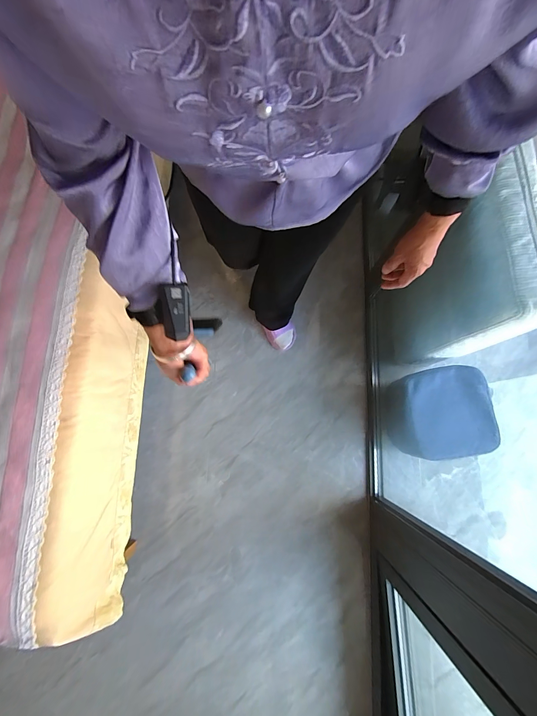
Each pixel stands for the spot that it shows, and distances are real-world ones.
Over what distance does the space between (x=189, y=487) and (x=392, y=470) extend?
74.1cm

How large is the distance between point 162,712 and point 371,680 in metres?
0.682

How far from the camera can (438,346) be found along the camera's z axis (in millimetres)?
862

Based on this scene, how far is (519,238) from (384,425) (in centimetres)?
71.3

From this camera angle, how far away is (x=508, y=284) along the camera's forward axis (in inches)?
25.42

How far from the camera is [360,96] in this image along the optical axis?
184 millimetres

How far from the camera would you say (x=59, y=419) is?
702mm

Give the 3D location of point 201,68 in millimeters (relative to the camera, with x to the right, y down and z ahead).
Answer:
(-38, -167, 178)

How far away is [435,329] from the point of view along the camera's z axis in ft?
2.857

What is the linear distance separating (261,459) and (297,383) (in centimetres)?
31.9

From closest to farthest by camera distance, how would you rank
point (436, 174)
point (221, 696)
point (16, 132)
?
point (436, 174), point (16, 132), point (221, 696)

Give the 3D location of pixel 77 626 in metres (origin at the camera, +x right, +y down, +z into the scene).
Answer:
(-0.432, 0.607, 0.701)

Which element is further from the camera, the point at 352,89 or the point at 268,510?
the point at 268,510

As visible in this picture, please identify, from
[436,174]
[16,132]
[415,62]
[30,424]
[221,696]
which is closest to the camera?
[415,62]

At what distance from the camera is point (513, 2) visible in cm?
16.0

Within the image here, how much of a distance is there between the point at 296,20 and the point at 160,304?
293 mm

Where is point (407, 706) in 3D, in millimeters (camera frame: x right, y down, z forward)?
(400, 1006, 895)

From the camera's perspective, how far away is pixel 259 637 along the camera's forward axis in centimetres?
104.7

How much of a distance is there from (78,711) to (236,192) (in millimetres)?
1554

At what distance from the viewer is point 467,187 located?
0.384 metres

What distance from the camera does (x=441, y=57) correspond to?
0.566ft

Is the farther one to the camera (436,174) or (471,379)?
(471,379)
